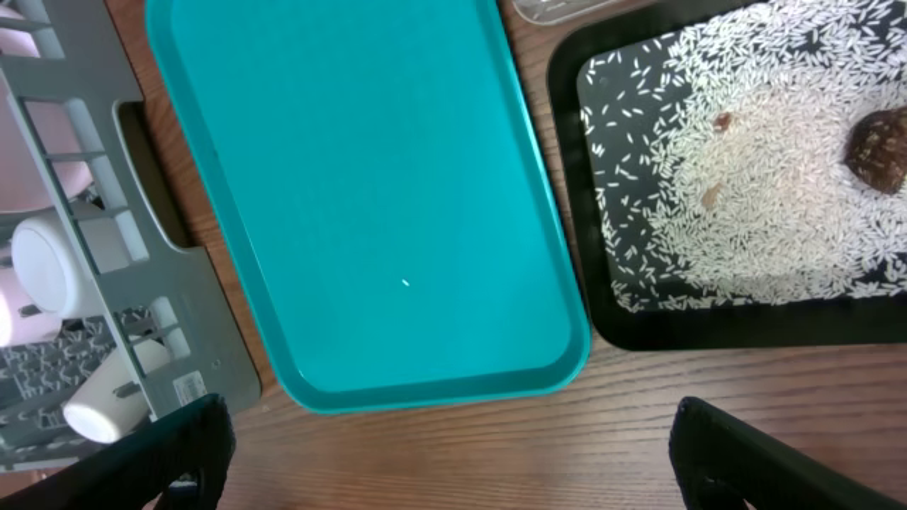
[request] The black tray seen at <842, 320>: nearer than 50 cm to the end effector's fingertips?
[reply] yes
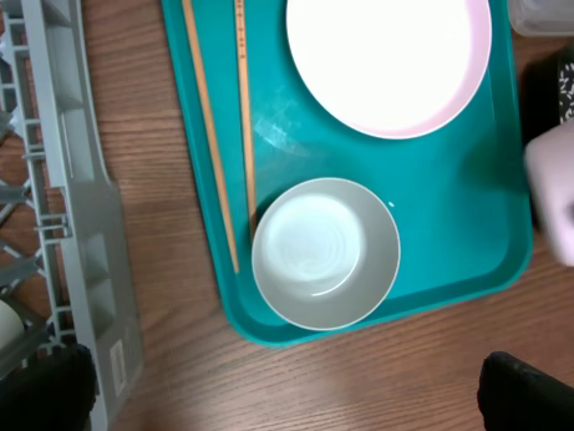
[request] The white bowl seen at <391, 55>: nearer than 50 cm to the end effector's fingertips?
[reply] yes
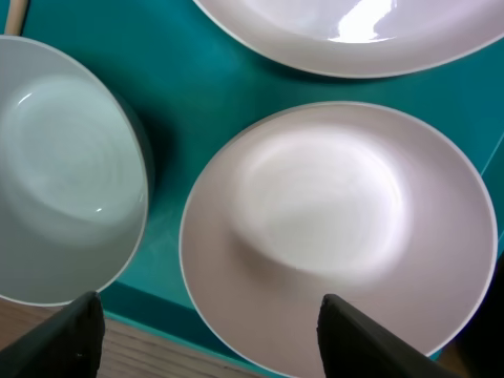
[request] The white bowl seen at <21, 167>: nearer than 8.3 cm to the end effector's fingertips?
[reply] no
